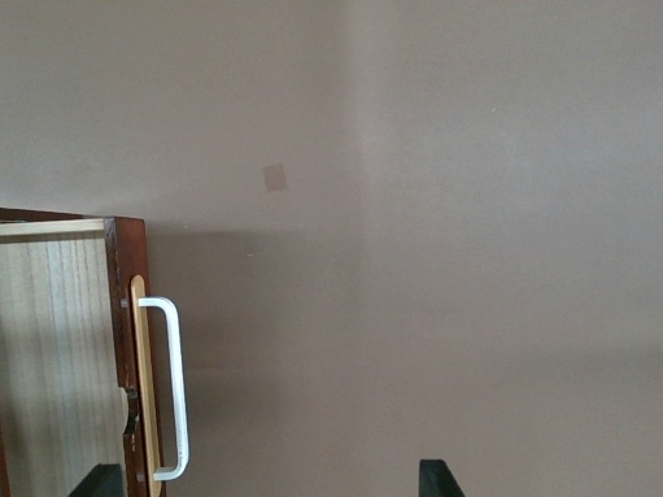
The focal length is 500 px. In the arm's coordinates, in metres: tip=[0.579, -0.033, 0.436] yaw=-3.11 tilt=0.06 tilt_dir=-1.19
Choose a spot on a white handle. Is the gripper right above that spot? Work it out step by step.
White handle: at (164, 472)
Going straight down, the gripper lands at: (300, 289)
Gap right in the image ≈ -0.120 m
Gap up in the image ≈ -0.147 m
Image right, in the arm's axes = (cos(yaw), sin(yaw)) = (cos(-3.11), sin(-3.11)) = (-1.000, -0.032)
Image up, in the arm's axes = (-sin(yaw), cos(yaw)) = (0.032, -1.000)
Move = gap right · image right + gap up · image up = -0.120 · (-1.000, -0.032) + (-0.147) · (0.032, -1.000) = (0.115, 0.151) m
Target = tip + move = (0.579, -0.033) + (0.115, 0.151) = (0.694, 0.118) m
Length of the move = √(0.115² + 0.151²) = 0.190 m
Lined up (within 0.02 m)? 0.190 ≥ 0.02, so no
